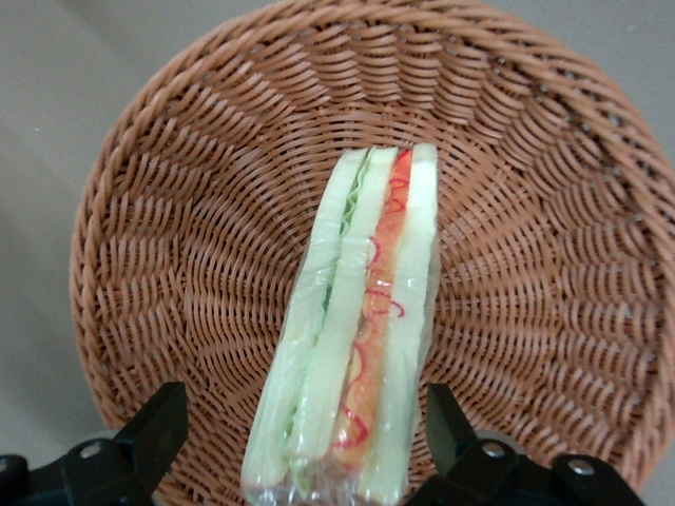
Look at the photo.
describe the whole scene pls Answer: A sandwich in clear plastic wrap lies in a round brown wicker basket on a plain grey surface. It has pale bread layers with green and orange fillings and red squiggles. Two black gripper jaws reach in from the bottom of the frame.
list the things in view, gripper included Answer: wrapped sandwich, wicker basket, black gripper jaws, grey surface
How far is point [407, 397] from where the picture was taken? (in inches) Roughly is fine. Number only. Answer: 5
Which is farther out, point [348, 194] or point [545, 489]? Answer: point [348, 194]
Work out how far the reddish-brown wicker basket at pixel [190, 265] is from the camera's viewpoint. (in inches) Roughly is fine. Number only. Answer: 10
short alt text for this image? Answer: Gripper over a wrapped sandwich in a wicker basket
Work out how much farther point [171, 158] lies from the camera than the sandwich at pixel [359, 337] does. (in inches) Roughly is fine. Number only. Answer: 3
